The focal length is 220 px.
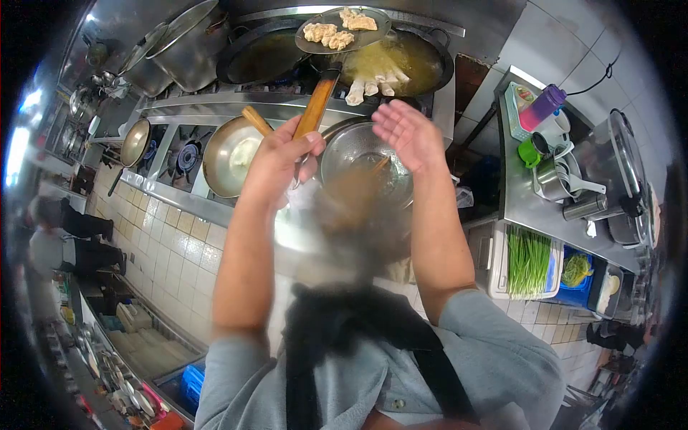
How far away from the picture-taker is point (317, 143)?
0.903 ft

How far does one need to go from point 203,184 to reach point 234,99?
13.67 inches

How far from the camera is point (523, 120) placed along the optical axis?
0.584 metres

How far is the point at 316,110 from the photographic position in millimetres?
302

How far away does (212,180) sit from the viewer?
0.634m

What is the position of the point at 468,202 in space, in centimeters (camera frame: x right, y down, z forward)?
(47.6, -5.0, 75.0)

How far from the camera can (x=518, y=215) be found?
1.875 feet

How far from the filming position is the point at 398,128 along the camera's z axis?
39.1cm

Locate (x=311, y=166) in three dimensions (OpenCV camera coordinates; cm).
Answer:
(-4.3, -6.5, 28.1)

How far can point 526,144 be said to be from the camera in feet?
1.953

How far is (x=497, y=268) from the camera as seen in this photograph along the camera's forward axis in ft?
2.350

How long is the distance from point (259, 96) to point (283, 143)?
55.9cm

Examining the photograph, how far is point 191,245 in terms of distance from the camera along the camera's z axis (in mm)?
1486

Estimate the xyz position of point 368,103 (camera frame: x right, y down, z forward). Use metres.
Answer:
(0.069, -0.315, 0.564)

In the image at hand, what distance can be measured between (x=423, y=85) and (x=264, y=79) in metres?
0.522

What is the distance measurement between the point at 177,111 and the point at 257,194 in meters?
0.975
